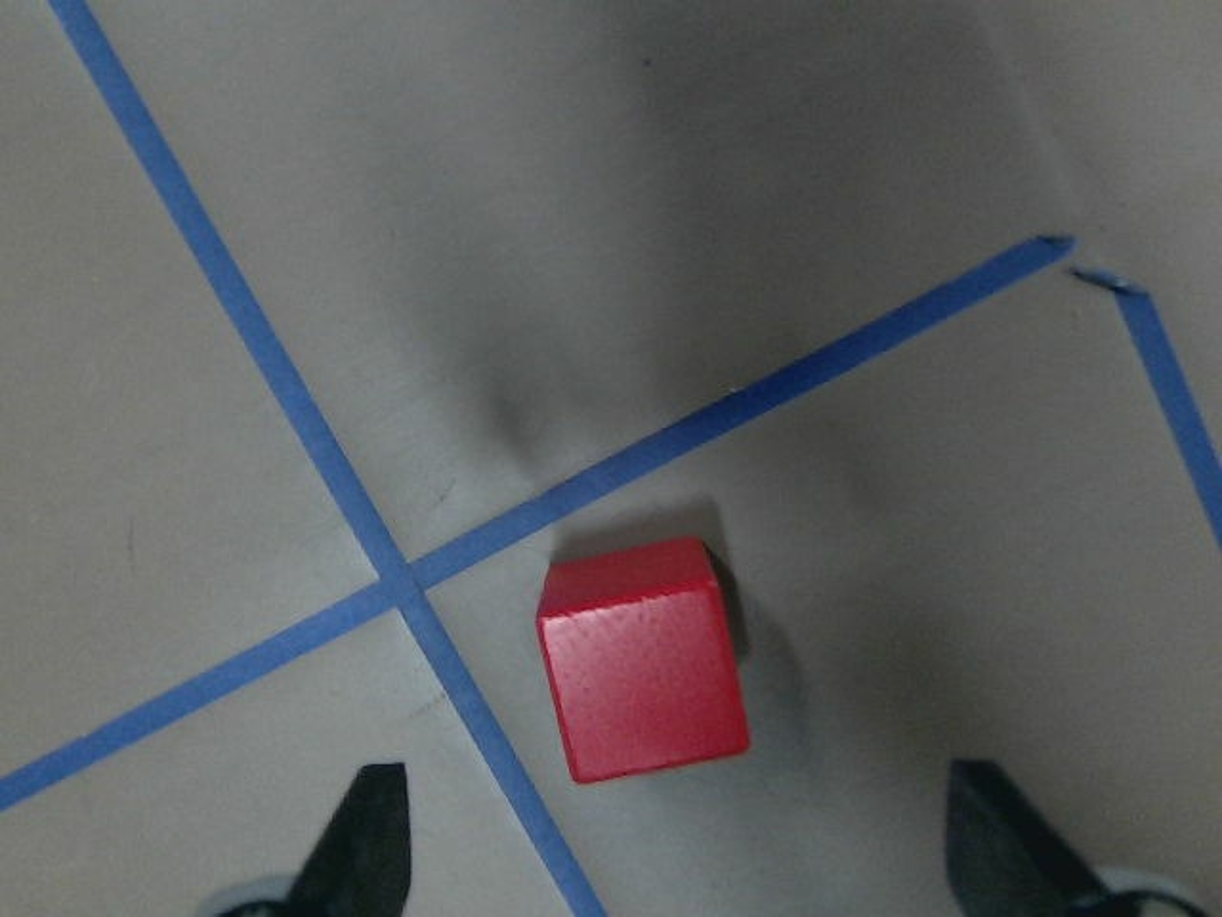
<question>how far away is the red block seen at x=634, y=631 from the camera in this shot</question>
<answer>22.7 centimetres</answer>
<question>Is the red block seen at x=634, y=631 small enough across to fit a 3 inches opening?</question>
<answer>yes</answer>
